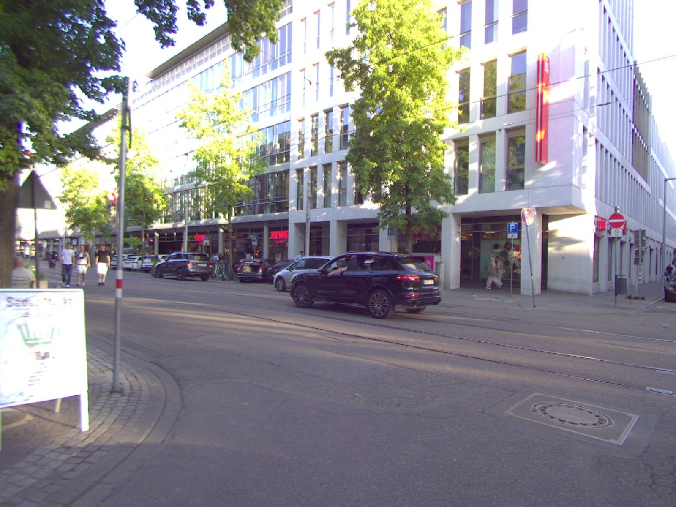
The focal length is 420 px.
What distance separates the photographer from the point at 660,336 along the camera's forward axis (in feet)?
28.5

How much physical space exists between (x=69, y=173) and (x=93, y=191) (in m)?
12.0

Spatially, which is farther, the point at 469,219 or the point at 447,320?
the point at 469,219

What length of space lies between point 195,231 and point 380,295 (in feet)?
127

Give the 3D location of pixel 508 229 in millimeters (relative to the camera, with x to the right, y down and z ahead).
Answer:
(7711, -1038, 19013)

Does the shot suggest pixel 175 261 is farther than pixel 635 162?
No

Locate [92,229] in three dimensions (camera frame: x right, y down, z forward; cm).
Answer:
(-3353, -311, 5635)

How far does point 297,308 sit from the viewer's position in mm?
11921

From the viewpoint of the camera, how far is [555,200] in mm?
18101

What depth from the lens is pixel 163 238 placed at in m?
43.9

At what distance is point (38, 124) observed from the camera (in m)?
6.88

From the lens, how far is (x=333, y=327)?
9050 mm

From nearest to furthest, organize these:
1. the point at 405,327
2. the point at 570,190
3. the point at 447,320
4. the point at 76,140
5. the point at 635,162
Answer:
the point at 76,140, the point at 405,327, the point at 447,320, the point at 570,190, the point at 635,162

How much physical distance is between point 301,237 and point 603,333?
75.2ft

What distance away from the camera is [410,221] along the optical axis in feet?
62.7

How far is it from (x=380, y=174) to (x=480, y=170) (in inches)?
246

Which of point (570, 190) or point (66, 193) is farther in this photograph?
point (66, 193)

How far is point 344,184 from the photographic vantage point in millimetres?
26087

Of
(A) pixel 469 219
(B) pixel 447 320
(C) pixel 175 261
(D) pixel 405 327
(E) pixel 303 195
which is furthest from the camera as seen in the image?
(E) pixel 303 195

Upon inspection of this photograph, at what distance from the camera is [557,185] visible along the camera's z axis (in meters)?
18.1

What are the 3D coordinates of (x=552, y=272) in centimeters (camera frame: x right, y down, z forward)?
(1093, 93, 2135)

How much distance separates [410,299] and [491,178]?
1215 cm

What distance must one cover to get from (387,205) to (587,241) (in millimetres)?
10110
